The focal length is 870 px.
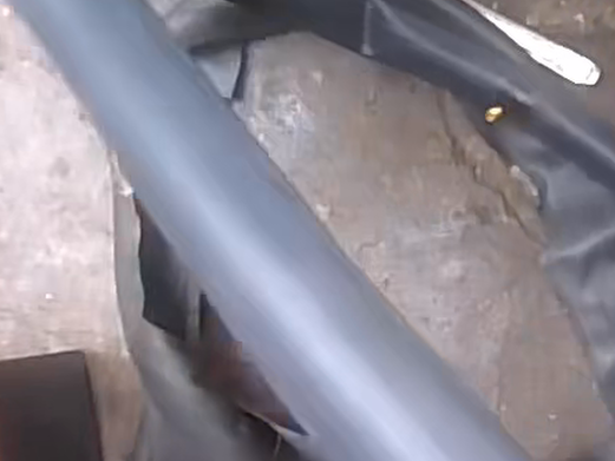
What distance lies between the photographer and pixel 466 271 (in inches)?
22.70

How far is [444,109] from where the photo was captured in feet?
1.949

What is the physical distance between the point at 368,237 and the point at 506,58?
154 mm

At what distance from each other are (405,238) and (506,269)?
0.072 m

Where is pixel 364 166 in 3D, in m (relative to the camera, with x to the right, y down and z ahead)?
(0.040, -0.044, 0.600)

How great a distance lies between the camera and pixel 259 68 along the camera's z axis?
2.098 ft

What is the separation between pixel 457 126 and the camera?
0.591m

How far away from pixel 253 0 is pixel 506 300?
25.6 cm

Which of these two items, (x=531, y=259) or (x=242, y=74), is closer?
(x=531, y=259)

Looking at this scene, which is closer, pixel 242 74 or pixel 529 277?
pixel 529 277

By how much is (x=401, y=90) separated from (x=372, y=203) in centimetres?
8.3

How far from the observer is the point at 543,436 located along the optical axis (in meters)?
0.542

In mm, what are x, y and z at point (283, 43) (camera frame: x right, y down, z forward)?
(-14, -135, 637)

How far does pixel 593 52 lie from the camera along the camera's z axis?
1.857ft

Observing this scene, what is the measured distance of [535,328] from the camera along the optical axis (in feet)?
1.833

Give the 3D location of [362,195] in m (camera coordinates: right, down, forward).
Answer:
(0.039, -0.024, 0.598)

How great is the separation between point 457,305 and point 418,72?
6.48 inches

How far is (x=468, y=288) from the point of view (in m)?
0.575

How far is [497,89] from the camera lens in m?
0.568

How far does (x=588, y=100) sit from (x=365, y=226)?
0.176m
